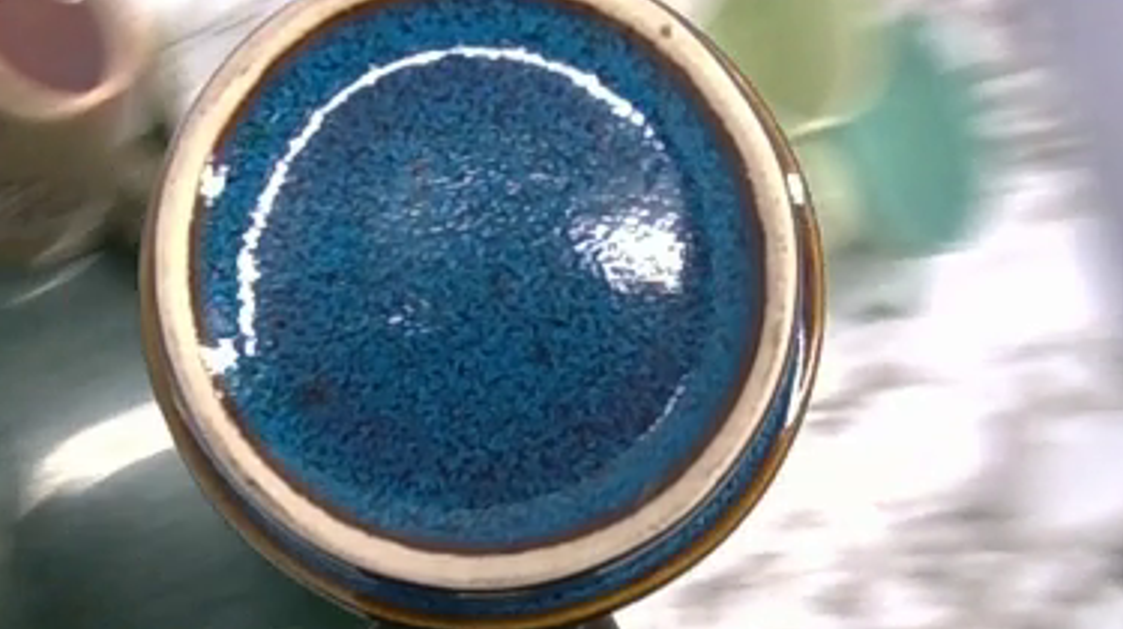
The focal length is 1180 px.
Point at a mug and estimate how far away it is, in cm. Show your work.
Position in the image: (483, 295)
Edges: (239, 52), (724, 537)
Size in pixels = √((724 - 239)² + (537 - 52)²) = 686 px
True size ≈ 5.7 cm
Distance = focal length × true size / size in pixels = 1180 × 5.7 / 686 = 9.8 cm
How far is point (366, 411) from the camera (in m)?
0.094
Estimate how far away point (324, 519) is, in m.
0.093
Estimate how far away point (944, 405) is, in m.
0.554
